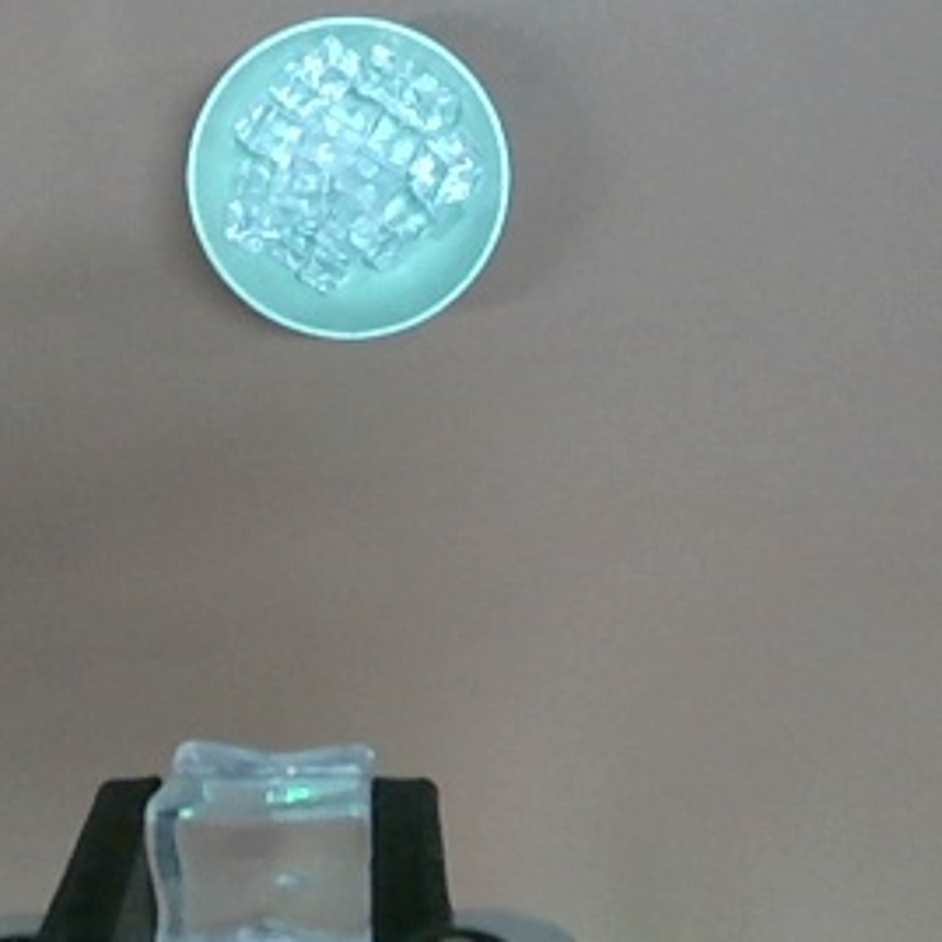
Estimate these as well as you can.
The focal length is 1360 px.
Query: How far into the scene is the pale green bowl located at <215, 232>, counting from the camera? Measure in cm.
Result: about 58.0 centimeters
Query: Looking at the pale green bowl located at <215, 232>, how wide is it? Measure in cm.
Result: about 13.5 centimeters
